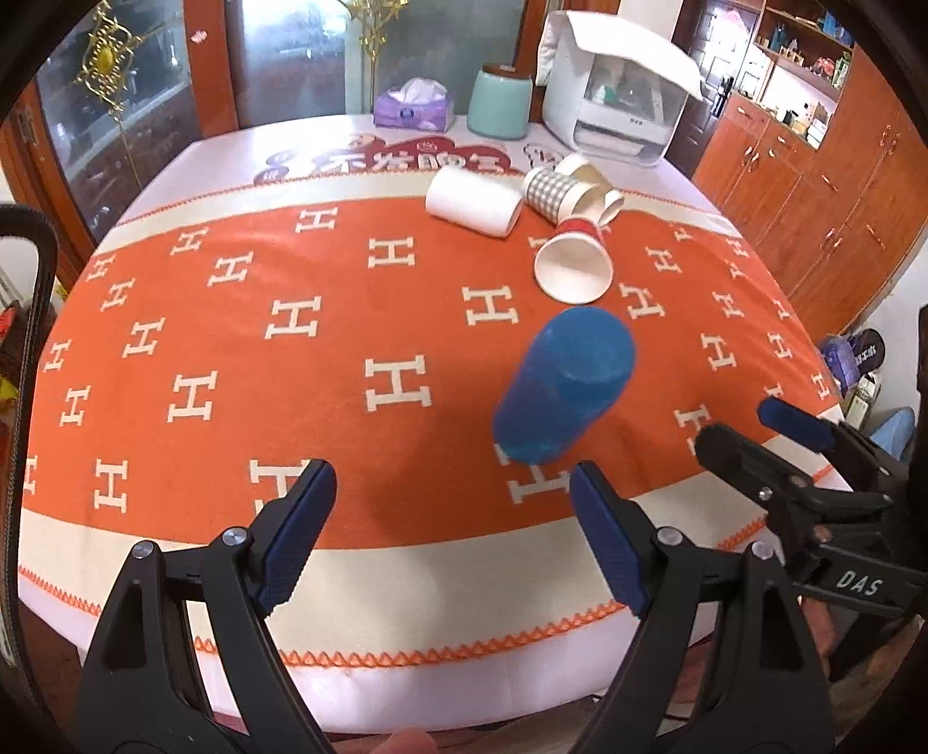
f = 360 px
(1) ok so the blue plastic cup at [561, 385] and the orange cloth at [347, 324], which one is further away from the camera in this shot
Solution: the orange cloth
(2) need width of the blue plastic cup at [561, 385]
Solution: 0.054 m
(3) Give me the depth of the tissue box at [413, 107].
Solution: 0.510 m
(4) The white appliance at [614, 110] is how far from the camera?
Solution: 0.482 m
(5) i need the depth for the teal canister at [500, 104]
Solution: 0.499 m
